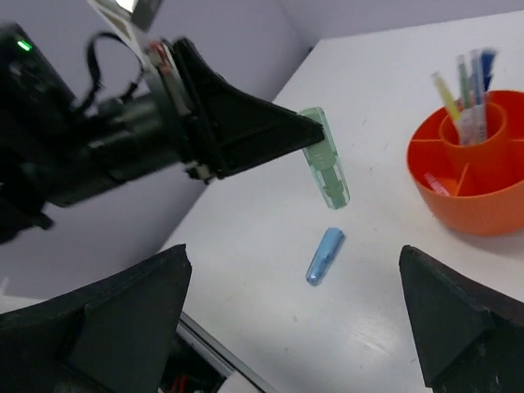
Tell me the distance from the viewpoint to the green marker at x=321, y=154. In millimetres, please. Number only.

292

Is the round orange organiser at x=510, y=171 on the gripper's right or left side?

right

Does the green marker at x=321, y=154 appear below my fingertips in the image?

no

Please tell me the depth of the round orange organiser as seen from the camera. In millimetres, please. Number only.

371

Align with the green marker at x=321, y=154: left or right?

right

